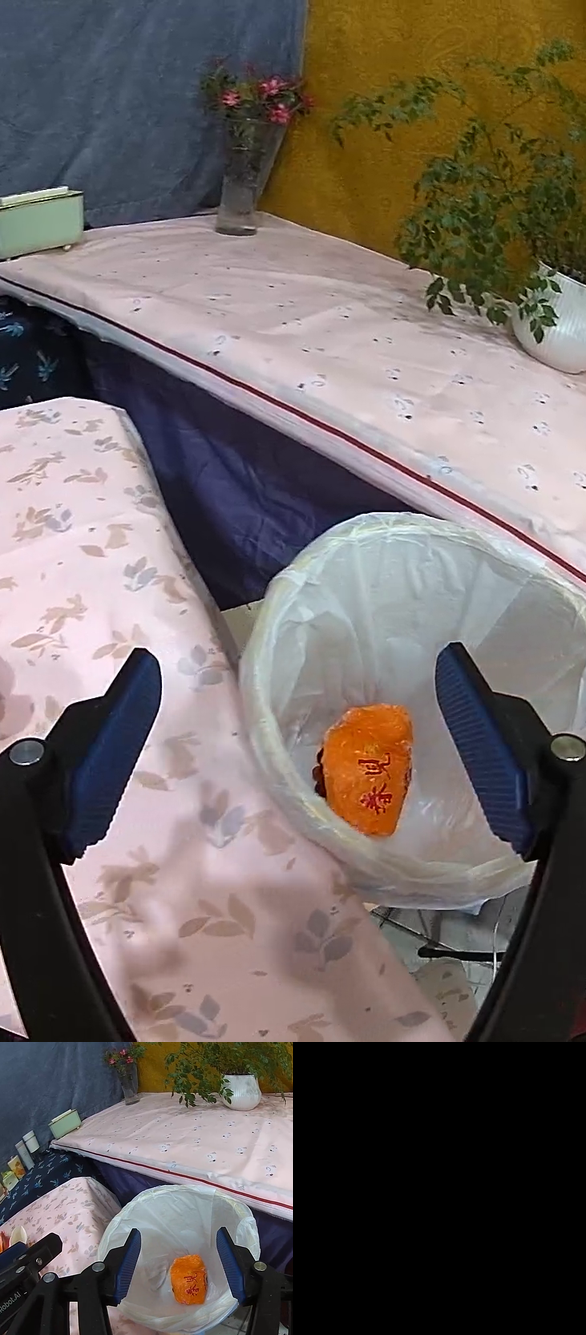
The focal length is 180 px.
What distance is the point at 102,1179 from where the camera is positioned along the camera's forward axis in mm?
987

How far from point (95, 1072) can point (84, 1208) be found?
104.3cm

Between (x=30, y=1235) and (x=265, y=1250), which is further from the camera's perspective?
(x=265, y=1250)

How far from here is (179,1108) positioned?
2.224 ft

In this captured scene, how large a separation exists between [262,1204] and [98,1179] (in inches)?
34.37

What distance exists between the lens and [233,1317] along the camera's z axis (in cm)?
62.3

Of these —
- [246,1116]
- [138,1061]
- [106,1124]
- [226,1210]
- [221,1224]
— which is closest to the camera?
[226,1210]

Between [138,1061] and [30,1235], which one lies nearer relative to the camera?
[30,1235]

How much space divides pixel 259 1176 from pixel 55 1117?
3.837 ft

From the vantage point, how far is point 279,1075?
47.3cm

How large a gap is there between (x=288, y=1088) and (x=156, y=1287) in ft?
3.036

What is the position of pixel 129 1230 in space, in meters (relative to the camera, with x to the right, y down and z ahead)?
(-0.035, 0.080, 0.331)

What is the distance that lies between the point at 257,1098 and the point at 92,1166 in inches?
33.34

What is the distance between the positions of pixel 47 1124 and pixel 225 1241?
1.209 m

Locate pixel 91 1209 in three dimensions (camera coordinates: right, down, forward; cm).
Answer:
(-13.2, 4.9, 40.6)

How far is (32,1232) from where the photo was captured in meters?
0.397

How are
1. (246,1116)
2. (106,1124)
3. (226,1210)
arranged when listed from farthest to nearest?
1. (106,1124)
2. (246,1116)
3. (226,1210)

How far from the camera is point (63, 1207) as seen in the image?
42.7cm

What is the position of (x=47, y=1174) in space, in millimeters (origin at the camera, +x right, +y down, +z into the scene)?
(-489, -67, 763)

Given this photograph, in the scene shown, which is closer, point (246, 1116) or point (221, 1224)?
point (221, 1224)

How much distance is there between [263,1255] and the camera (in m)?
0.498

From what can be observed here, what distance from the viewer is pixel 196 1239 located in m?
0.398

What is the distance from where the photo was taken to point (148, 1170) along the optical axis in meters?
0.405
